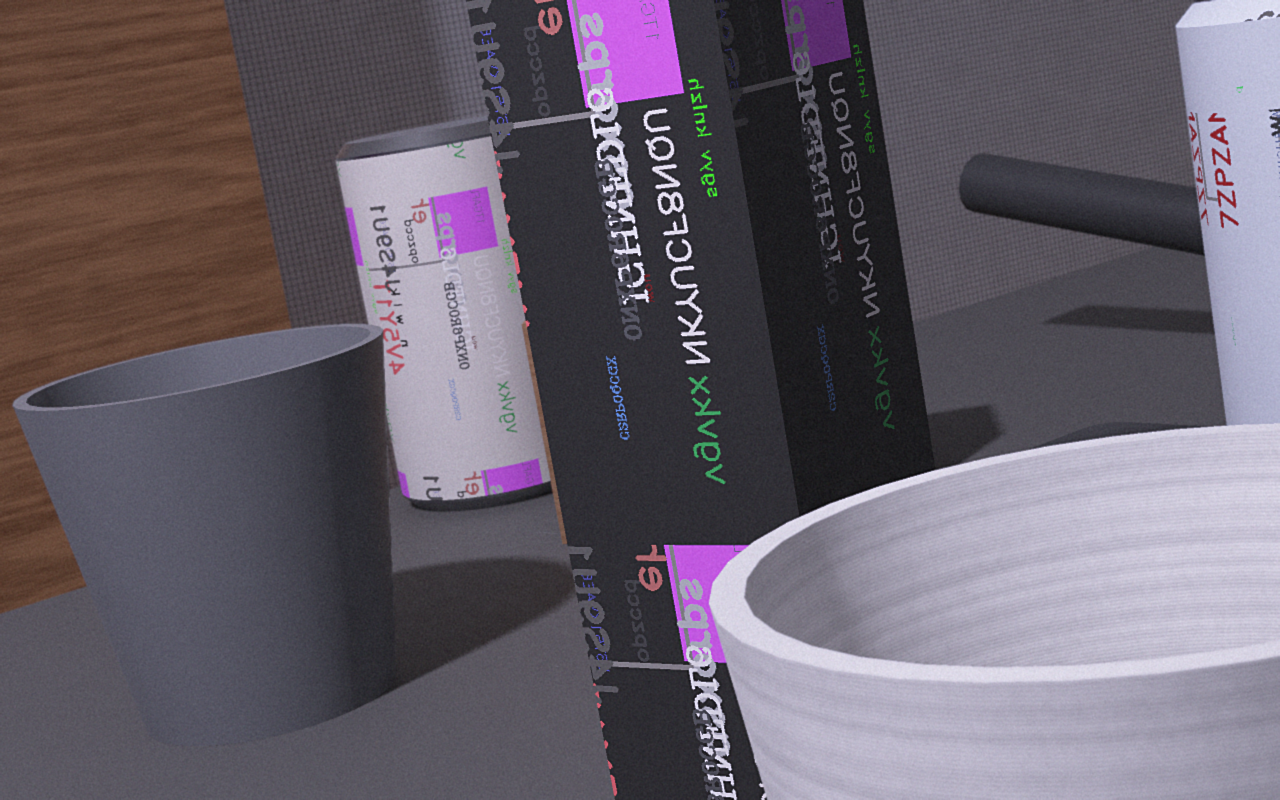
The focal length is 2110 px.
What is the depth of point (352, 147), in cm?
67.3
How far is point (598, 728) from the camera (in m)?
0.449
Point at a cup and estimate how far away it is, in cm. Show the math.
Location: (232, 525)
Endpoints: (81, 571), (389, 509)
Span in pixels = √((389 - 81)² + (571 - 509)²) = 314 px
Physical span ≈ 7.1 cm
Distance = focal length × physical span / span in pixels = 2110 × 7.1 / 314 = 47.7 cm
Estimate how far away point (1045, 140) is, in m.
3.668
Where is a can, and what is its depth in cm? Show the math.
Location: (445, 314)
Endpoints: (409, 129), (480, 508)
Span in pixels = √((480 - 409)² + (508 - 129)²) = 386 px
Physical span ≈ 12.2 cm
Distance = focal length × physical span / span in pixels = 2110 × 12.2 / 386 = 66.7 cm
